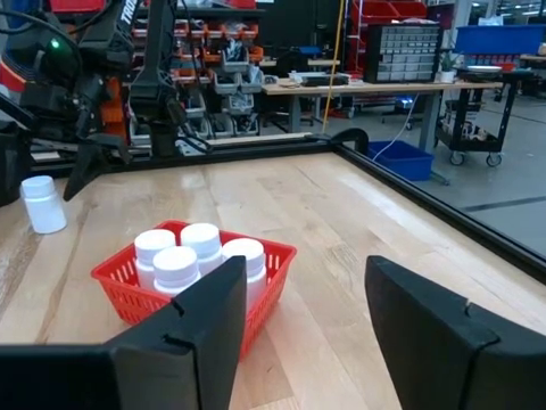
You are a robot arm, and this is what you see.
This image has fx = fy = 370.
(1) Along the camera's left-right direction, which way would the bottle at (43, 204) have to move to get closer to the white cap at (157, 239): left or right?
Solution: Right
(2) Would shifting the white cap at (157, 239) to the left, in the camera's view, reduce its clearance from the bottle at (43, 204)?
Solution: Yes
